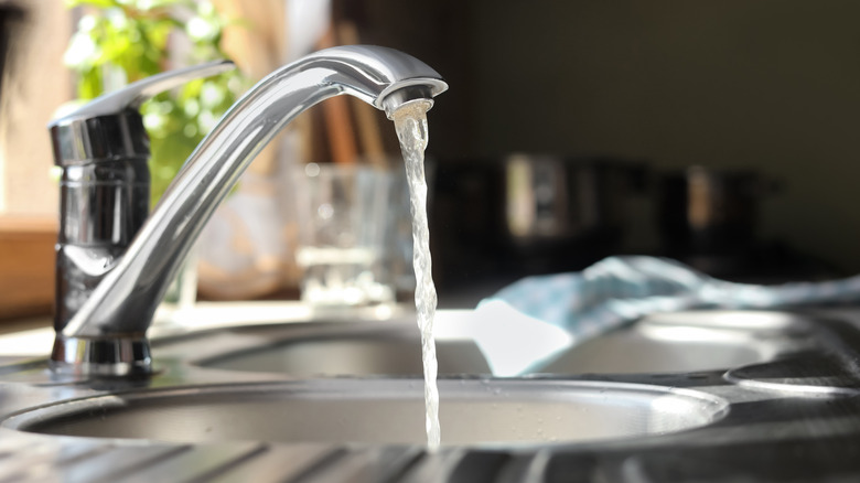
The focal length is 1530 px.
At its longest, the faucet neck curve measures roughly 8 inches.
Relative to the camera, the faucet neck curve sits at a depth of 28 inches.
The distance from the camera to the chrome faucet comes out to 28 inches.
